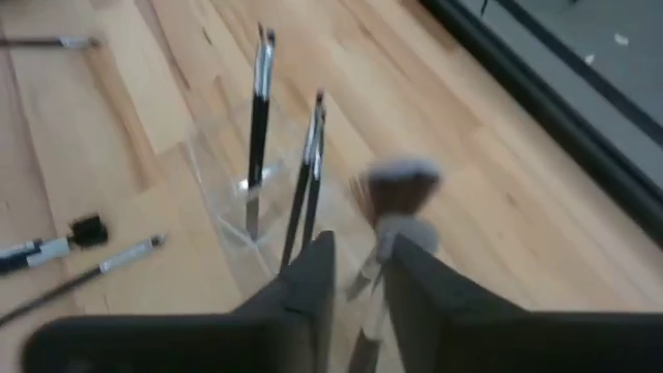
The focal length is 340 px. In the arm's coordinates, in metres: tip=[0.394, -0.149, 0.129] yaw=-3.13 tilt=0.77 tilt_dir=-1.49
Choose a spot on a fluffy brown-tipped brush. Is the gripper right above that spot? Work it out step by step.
Fluffy brown-tipped brush: pixel (396, 189)
Spot straight below the gripper: (357, 294)
Error right in the image ≈ 0.015 m
Error up in the image ≈ 0.026 m
Image right, in the arm's axes = (cos(yaw), sin(yaw)) = (cos(-3.13), sin(-3.13)) = (-1.000, -0.012)
Image up, in the arm's axes = (-sin(yaw), cos(yaw)) = (0.012, -1.000)
Move = error right · image right + error up · image up = 0.015 · (-1.000, -0.012) + 0.026 · (0.012, -1.000) = (-0.015, -0.026) m
Target = tip + move = (0.394, -0.149) + (-0.015, -0.026) = (0.379, -0.175) m
Length of the move = √((-0.015)² + (-0.026)²) = 0.030 m
Lined up (within 0.02 m)? 0.030 ≥ 0.02, so no
